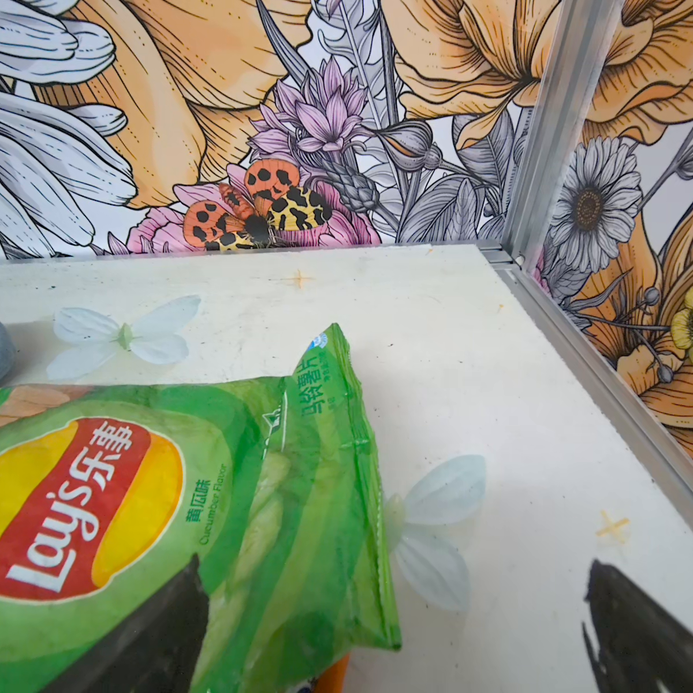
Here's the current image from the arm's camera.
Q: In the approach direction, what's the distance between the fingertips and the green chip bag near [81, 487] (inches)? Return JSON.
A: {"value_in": 2.6}
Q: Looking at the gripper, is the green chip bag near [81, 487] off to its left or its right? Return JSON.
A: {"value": "left"}
